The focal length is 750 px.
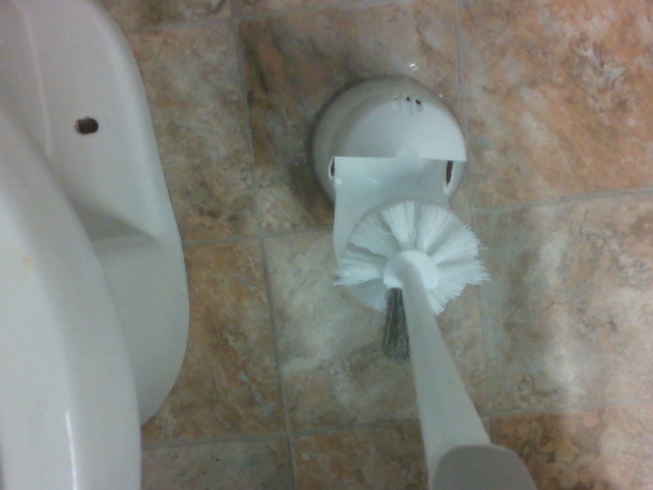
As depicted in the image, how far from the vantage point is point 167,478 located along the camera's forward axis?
745 mm

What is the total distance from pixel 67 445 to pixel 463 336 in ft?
1.489

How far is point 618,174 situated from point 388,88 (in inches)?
9.14

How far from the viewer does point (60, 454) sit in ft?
1.106

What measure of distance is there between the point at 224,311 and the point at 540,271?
0.979 ft

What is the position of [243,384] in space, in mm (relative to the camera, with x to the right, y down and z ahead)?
(-81, 136, 730)

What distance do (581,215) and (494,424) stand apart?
0.700ft

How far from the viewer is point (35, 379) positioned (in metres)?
0.339

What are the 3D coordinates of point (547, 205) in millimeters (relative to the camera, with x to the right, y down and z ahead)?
(202, -36, 699)

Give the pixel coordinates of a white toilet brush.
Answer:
[412, 258]

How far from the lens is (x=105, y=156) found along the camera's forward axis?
2.240 feet

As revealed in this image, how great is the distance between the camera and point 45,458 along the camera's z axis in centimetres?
33.9

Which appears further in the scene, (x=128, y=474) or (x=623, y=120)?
(x=623, y=120)

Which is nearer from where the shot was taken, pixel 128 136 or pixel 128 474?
pixel 128 474

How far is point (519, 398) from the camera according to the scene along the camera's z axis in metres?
0.725

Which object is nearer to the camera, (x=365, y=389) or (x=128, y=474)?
(x=128, y=474)

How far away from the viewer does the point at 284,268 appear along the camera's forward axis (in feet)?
2.341

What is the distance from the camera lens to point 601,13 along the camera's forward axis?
2.221 ft
